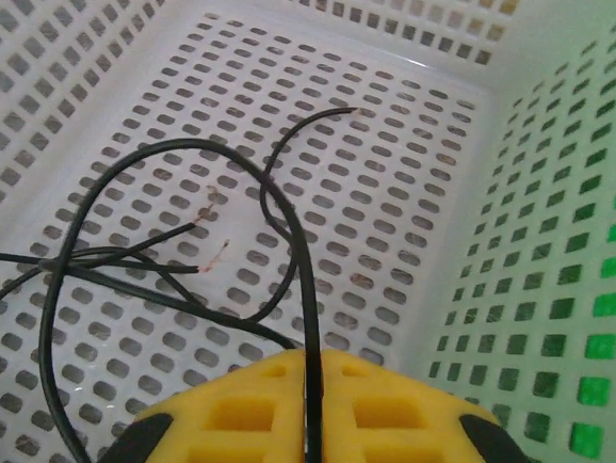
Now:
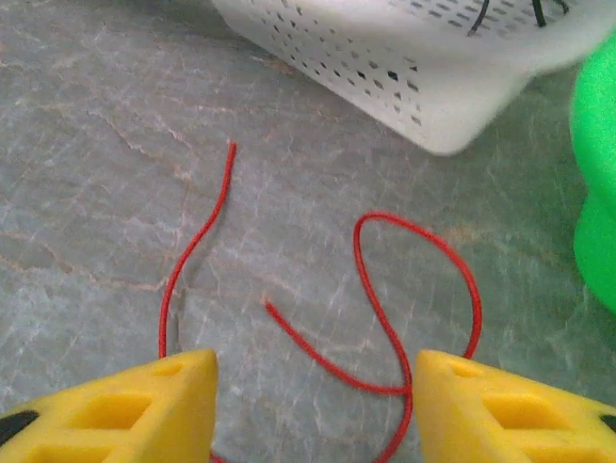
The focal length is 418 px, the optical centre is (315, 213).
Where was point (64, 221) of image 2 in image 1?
out of view
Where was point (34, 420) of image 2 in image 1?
on the gripper
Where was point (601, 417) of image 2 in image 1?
on the gripper
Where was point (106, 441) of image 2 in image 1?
on the gripper
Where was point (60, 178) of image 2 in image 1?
out of view
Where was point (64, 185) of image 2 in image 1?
out of view
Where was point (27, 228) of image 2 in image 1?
out of view
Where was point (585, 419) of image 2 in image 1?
on the gripper
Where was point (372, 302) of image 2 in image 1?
out of view
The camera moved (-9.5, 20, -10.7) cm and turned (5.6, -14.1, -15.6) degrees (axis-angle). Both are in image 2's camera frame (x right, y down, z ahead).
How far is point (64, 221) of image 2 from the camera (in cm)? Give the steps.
Same point in image 1: out of view, so can't triangulate
Depth ≈ 23.9 cm
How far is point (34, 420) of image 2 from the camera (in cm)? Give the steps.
Same point in image 1: it moves with the camera, so can't triangulate
Depth ≈ 6.2 cm
